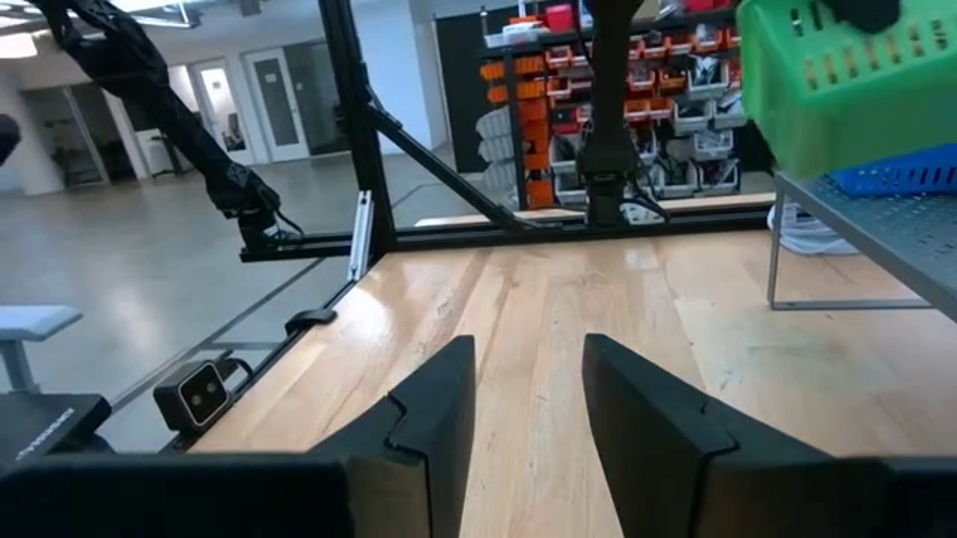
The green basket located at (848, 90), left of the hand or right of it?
Going by the photo, right.
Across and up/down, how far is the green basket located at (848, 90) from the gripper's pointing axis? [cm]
Move 14 cm right and 6 cm up.
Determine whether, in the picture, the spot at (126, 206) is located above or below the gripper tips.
In the picture, the spot at (126, 206) is above the gripper tips.
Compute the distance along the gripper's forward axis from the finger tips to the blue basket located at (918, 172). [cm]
I'd say 25 cm.
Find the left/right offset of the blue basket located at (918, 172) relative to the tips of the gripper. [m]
That's 0.30 m right.
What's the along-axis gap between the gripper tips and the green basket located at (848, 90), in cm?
11 cm ahead.
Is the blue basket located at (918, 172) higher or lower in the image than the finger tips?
In the image, the blue basket located at (918, 172) appears higher than the finger tips.
